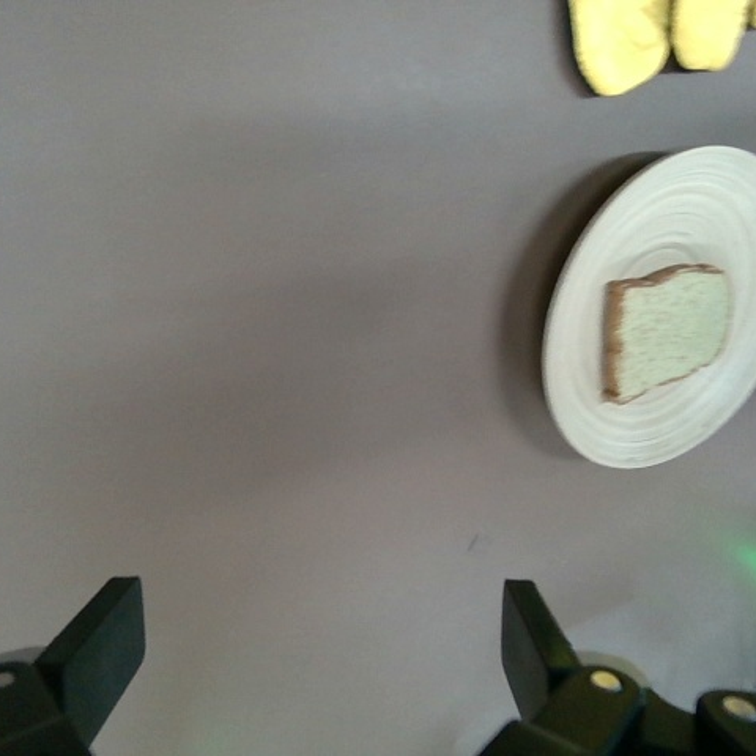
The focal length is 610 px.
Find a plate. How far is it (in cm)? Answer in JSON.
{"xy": [714, 205], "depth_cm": 53.8}
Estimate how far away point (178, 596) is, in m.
0.50
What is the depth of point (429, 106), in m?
0.44
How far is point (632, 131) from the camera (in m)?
0.52
